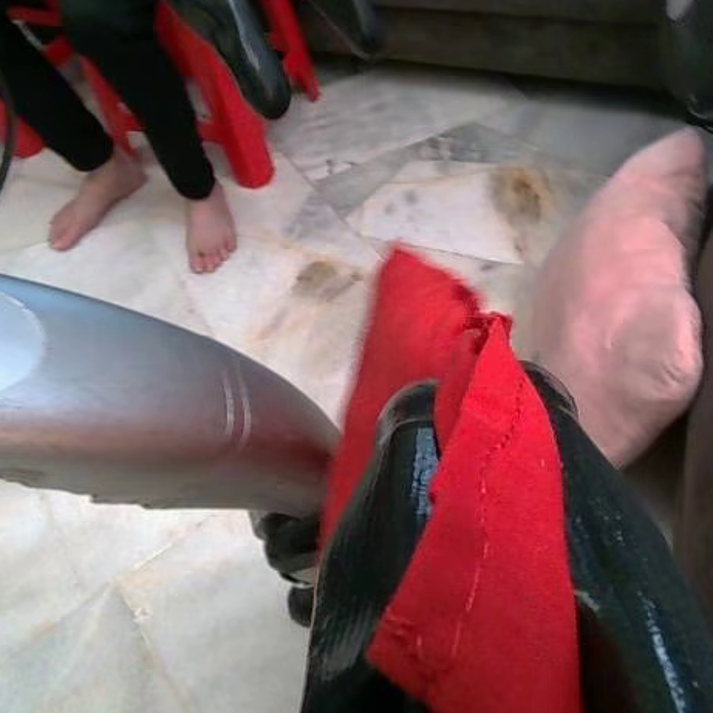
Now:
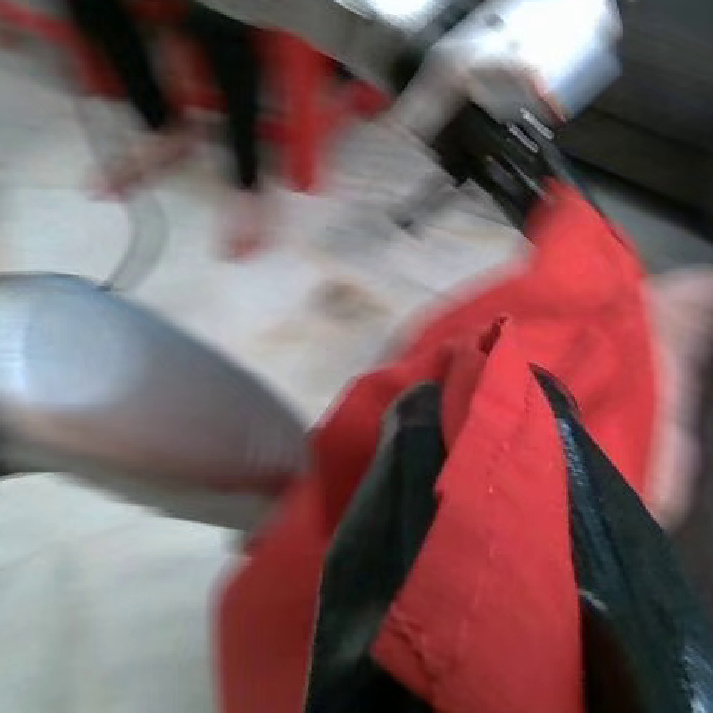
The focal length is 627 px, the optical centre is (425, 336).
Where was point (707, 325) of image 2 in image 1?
[695, 191]
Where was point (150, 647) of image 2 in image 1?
[222, 663]
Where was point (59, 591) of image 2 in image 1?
[120, 632]
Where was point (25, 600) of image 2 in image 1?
[89, 649]
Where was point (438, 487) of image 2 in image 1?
on the gripper
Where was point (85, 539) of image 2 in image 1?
[132, 575]
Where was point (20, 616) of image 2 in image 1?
[89, 665]
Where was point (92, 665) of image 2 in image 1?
[170, 695]
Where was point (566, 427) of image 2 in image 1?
on the gripper
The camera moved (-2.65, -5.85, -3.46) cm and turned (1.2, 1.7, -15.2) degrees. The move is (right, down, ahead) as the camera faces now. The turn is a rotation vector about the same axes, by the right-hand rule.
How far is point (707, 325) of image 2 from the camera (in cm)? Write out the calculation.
In image 1: (695, 191)
Lens distortion: small
Corrected for the turn = (695, 191) rotated by (-1.2, -1.7, 15.2) degrees = (699, 278)
Parallax in y = 278 - 325 = -47 px
Pixels from centre = 278 - 336 = -58 px
Depth = (focal length * move down - pixels from centre * move ahead) / parallax = (627 * (-5.85) - (-58) * (-3.46)) / (-47) = (-3667.95 - 200.68) / (-47) = -3868.63 / (-47) = 82.3 cm
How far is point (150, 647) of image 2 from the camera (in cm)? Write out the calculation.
In image 1: (222, 663)
Lens distortion: small
Corrected for the turn = (222, 663) rotated by (-1.2, -1.7, 15.2) degrees = (117, 615)
Parallax in x = 117 - 150 = -33 px
Pixels from centre = 117 - 425 = -308 px
Depth = (focal length * move right - pixels from centre * move ahead) / parallax = (627 * (-2.65) - (-308) * (-3.46)) / (-33) = (-1661.55 - 1065.68) / (-33) = -2727.23 / (-33) = 82.6 cm
